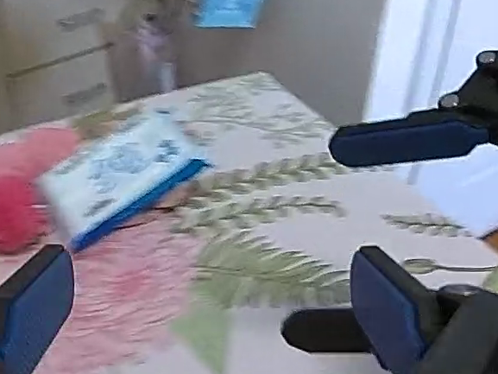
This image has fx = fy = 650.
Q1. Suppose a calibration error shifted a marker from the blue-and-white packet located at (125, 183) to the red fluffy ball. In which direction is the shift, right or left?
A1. left

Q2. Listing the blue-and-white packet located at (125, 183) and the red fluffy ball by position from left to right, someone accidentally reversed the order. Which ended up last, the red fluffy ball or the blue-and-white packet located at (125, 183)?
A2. the red fluffy ball

